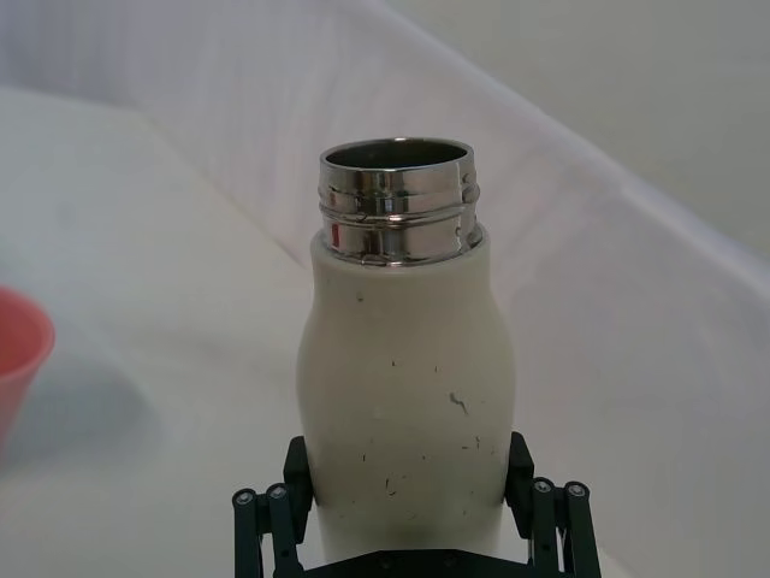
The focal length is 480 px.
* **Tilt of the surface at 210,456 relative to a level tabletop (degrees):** 0°
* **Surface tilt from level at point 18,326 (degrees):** 78°
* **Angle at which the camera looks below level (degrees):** 24°
